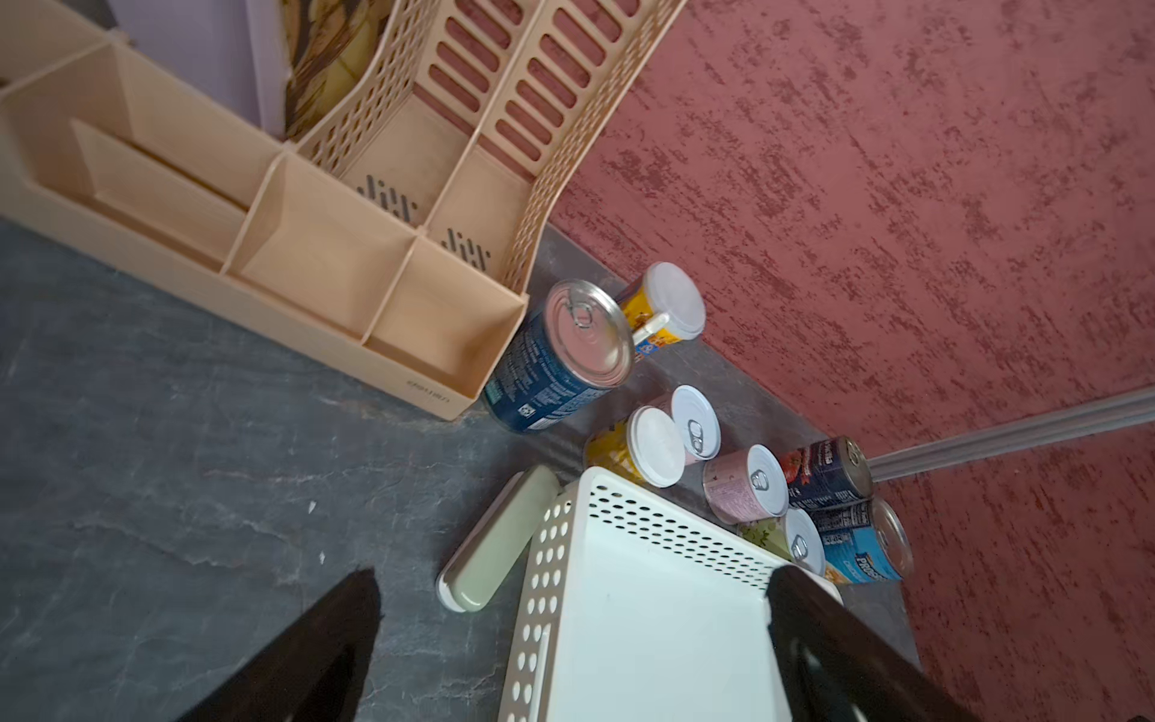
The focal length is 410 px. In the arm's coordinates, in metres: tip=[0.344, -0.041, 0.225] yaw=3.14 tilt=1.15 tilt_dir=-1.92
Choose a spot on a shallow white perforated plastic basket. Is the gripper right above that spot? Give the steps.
Shallow white perforated plastic basket: at (643, 615)
Where the gripper would land: (357, 615)
Error right in the picture ~ 0.239 m
Error up in the picture ~ 0.003 m
Picture right, in the arm's axes = (cos(yaw), sin(yaw)) = (cos(3.14), sin(3.14)) = (-1.000, 0.002)
Picture up, in the arm's axes = (-sin(yaw), cos(yaw)) = (-0.002, -1.000)
Move = error right * picture right + error up * picture up = 0.239 * (-1.000, 0.002) + 0.003 * (-0.002, -1.000) = (-0.239, -0.003) m
Goal = tip + move = (0.344, -0.041) + (-0.239, -0.003) = (0.105, -0.044) m
Distance to move = sqrt((-0.239)**2 + (-0.003)**2) = 0.239 m
Lined up (within 0.02 m)? 0.239 >= 0.02, so no
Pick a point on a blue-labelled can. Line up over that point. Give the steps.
Blue-labelled can: at (567, 359)
Where the gripper would land: (357, 615)
Error right in the picture ~ 0.074 m
Error up in the picture ~ 0.141 m
Picture right, in the arm's axes = (cos(yaw), sin(yaw)) = (cos(3.14), sin(3.14)) = (-1.000, 0.002)
Picture up, in the arm's axes = (-sin(yaw), cos(yaw)) = (-0.002, -1.000)
Move = error right * picture right + error up * picture up = 0.074 * (-1.000, 0.002) + 0.141 * (-0.002, -1.000) = (-0.074, -0.141) m
Goal = tip + move = (0.344, -0.041) + (-0.074, -0.141) = (0.270, -0.182) m
Distance to move = sqrt((-0.074)**2 + (-0.141)**2) = 0.159 m
Lined up already (within 0.02 m)? 0.159 >= 0.02, so no
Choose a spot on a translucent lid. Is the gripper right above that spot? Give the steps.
Translucent lid: at (671, 292)
Where the gripper would land: (357, 615)
Error right in the picture ~ 0.150 m
Error up in the picture ~ 0.209 m
Picture right, in the arm's axes = (cos(yaw), sin(yaw)) = (cos(3.14), sin(3.14)) = (-1.000, 0.002)
Picture up, in the arm's axes = (-sin(yaw), cos(yaw)) = (-0.002, -1.000)
Move = error right * picture right + error up * picture up = 0.150 * (-1.000, 0.002) + 0.209 * (-0.002, -1.000) = (-0.150, -0.209) m
Goal = tip + move = (0.344, -0.041) + (-0.150, -0.209) = (0.194, -0.250) m
Distance to move = sqrt((-0.150)**2 + (-0.209)**2) = 0.257 m
Lined up (within 0.02 m)? 0.257 >= 0.02, so no
